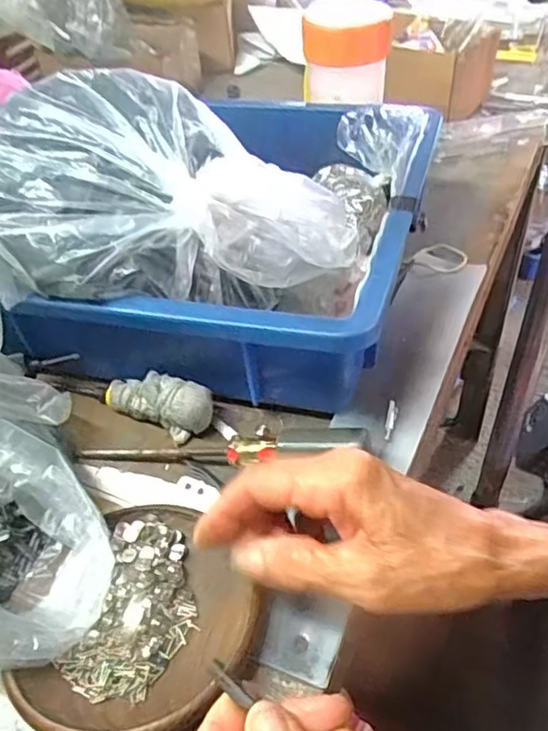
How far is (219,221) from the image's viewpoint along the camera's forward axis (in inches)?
13.54

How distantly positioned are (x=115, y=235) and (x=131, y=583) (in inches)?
7.13

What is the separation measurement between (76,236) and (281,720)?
0.839ft

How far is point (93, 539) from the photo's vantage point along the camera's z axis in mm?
287

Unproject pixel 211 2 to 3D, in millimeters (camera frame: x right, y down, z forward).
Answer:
(-69, -408, 772)

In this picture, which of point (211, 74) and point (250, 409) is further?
point (211, 74)

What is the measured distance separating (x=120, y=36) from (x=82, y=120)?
0.38 m

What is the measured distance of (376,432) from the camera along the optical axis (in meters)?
0.35

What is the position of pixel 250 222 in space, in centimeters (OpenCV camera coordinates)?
(-1.2, -7.5, 34.8)

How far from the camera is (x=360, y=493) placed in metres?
0.22

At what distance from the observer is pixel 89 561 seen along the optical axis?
0.28m

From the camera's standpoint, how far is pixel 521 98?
0.70 metres

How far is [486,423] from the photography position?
1189 mm

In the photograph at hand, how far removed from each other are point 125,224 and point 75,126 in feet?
0.24

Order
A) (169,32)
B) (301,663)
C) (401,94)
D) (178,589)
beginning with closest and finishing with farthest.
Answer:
(301,663), (178,589), (401,94), (169,32)

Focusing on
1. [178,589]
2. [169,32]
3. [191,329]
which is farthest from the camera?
[169,32]

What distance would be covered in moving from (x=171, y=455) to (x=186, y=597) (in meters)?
0.09

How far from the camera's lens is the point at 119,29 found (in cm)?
68.8

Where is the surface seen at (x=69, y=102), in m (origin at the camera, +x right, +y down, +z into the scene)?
(-0.119, -0.150, 0.390)

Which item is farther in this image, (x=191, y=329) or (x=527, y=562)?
(x=191, y=329)

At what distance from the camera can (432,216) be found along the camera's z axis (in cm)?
53.5

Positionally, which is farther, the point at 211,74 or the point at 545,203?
the point at 545,203
